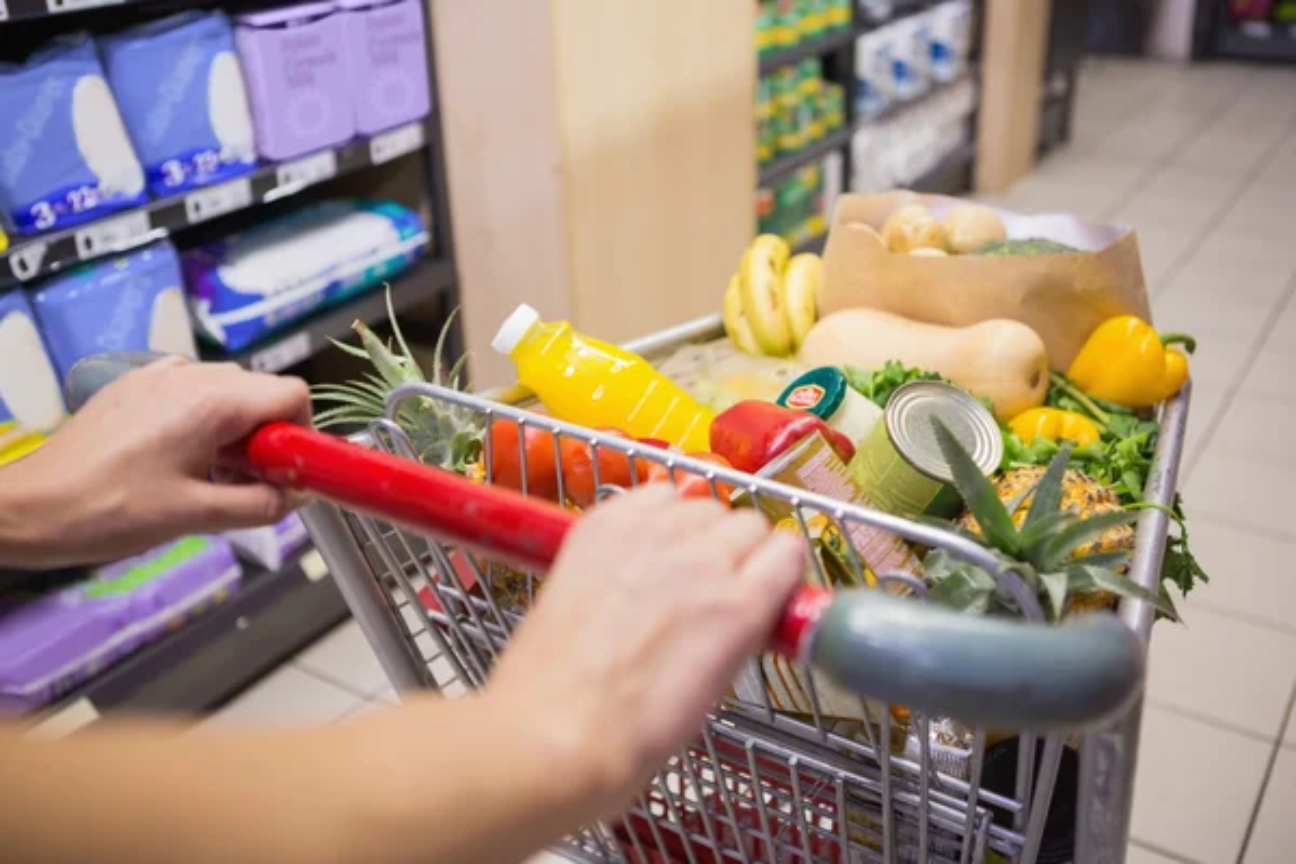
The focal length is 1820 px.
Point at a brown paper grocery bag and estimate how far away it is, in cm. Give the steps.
Position in the image: (983, 277)
Edge pixels: (824, 255), (1143, 290)
Size in pixels = sqrt((1143 - 824)^2 + (290 - 255)^2) = 321 px
True size: about 30.2 cm
Distance = focal length * true size / size in pixels = 1820 * 30.2 / 321 = 171.2 cm
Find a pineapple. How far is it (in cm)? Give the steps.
Position in the image: (1037, 541)
Edge pixels: (949, 523), (1173, 610)
Size in pixels = sqrt((1173 - 949)^2 + (610 - 523)^2) = 240 px
True size: about 15.9 cm
Distance = focal length * true size / size in pixels = 1820 * 15.9 / 240 = 120.6 cm
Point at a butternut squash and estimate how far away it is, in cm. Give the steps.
Position in the image: (940, 353)
Edge pixels: (811, 331), (1046, 372)
Size in pixels = sqrt((1046 - 811)^2 + (372 - 331)^2) = 239 px
True size: about 22.1 cm
Distance = focal length * true size / size in pixels = 1820 * 22.1 / 239 = 168.3 cm
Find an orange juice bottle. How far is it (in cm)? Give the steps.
Position in the image: (601, 383)
Edge pixels: (497, 333), (709, 437)
Size in pixels = sqrt((709 - 497)^2 + (437 - 333)^2) = 236 px
True size: about 20.0 cm
Distance = focal length * true size / size in pixels = 1820 * 20.0 / 236 = 154.2 cm
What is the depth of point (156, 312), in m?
2.200
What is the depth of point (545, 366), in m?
1.543
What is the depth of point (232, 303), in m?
2.301
